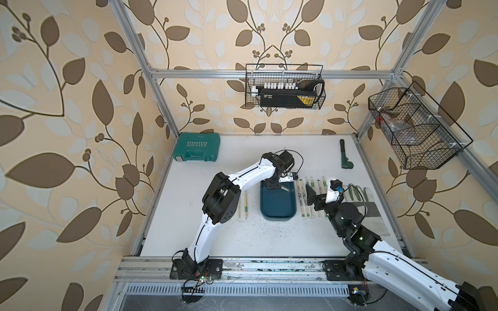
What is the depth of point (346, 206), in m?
0.590
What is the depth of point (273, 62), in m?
0.906
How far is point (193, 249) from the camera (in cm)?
62.9
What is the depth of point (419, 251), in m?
0.818
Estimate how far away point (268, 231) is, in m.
0.855
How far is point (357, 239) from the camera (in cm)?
58.6
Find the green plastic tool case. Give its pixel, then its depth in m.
(204, 147), 1.110 m
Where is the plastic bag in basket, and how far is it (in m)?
(395, 124), 0.746 m
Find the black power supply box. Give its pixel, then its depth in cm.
(270, 98), 85.0 cm
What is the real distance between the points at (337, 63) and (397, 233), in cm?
83.3
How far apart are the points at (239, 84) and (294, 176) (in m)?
0.543
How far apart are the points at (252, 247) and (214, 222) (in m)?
0.335
